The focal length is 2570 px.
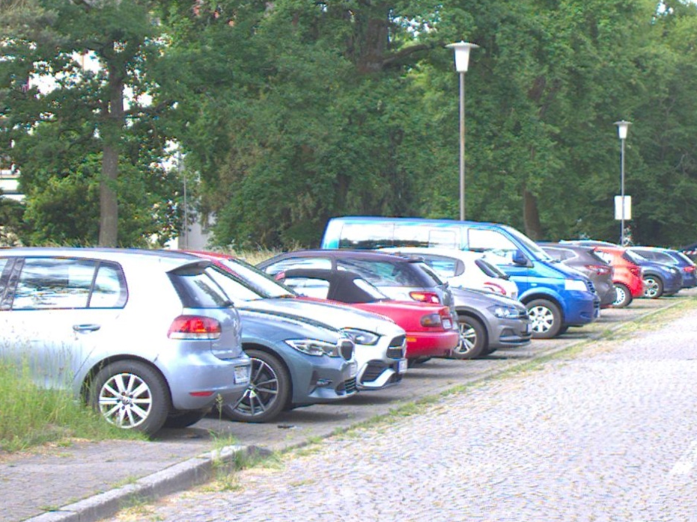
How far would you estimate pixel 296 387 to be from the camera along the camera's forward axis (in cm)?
2213

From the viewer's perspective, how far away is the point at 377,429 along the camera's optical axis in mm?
22132

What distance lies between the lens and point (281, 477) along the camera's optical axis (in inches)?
695

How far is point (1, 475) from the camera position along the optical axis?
52.3 feet

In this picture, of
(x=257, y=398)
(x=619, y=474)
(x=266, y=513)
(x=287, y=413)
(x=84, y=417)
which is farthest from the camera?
(x=287, y=413)

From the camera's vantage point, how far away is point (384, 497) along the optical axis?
15.8 metres

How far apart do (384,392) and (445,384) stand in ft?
13.4

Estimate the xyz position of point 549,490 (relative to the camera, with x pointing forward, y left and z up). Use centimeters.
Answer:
(1621, -127, -143)

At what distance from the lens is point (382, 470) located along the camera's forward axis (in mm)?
17734

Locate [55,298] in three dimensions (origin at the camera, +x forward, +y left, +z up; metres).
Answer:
(20.08, 2.30, -0.29)

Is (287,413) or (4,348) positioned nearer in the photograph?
(4,348)

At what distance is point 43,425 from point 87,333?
198 cm

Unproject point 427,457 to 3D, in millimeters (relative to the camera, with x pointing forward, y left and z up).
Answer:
(18846, -579, -1429)

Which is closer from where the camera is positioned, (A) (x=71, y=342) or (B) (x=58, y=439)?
(B) (x=58, y=439)

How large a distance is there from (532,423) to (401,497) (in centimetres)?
647

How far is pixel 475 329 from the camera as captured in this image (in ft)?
107

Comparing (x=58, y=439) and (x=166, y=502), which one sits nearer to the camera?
(x=166, y=502)

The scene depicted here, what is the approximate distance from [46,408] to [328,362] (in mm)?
4574

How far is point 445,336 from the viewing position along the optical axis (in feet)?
96.5

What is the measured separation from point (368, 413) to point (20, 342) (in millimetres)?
5015

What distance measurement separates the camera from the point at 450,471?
1771 centimetres

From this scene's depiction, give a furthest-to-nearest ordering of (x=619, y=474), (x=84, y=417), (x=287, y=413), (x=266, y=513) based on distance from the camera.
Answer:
(x=287, y=413) > (x=84, y=417) > (x=619, y=474) > (x=266, y=513)

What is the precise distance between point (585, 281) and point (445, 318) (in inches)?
534
